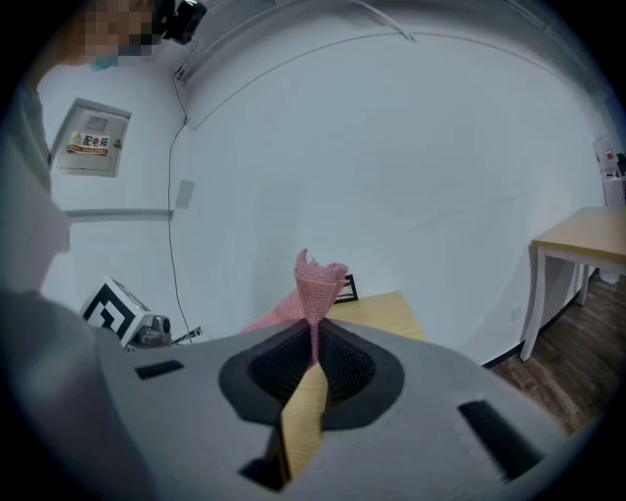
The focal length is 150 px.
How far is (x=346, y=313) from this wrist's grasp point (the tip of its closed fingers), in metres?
0.437

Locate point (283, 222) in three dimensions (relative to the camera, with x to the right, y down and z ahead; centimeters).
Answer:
(-13.5, -10.4, 63.0)

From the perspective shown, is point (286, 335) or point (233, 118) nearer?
point (286, 335)

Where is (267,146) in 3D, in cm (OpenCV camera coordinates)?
(-22.5, -48.5, 61.7)

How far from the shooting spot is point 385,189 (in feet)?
1.631

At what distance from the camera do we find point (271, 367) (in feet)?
0.201

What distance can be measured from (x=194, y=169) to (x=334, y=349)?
1.258m

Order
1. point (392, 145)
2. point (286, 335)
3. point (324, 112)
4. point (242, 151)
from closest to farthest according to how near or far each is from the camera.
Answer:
point (286, 335)
point (392, 145)
point (324, 112)
point (242, 151)

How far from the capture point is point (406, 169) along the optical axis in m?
0.464

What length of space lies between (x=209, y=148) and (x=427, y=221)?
4.122 ft

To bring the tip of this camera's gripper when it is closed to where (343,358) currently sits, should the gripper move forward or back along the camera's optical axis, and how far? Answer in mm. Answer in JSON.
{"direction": "back", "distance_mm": 35}

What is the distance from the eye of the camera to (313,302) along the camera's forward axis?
10.1cm

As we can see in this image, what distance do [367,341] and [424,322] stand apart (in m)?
0.661

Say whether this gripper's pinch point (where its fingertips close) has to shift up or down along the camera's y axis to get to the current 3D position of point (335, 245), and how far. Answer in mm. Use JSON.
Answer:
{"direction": "up", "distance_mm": 58}

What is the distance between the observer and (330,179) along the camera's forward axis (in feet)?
1.816

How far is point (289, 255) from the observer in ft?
2.089

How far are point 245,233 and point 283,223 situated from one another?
214 mm

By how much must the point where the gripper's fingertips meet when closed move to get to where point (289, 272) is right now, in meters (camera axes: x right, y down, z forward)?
(-0.104, 0.063, 0.538)

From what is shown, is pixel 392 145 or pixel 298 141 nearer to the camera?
pixel 392 145

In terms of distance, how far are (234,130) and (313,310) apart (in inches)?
40.57

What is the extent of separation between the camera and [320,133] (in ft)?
1.774

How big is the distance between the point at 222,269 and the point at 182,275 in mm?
353

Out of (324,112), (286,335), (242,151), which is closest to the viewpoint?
(286,335)

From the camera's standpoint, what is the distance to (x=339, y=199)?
55.1 centimetres

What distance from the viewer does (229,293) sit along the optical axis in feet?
2.507

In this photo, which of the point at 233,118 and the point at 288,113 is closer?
the point at 288,113

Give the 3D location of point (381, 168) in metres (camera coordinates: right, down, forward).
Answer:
(0.256, -0.293, 0.491)
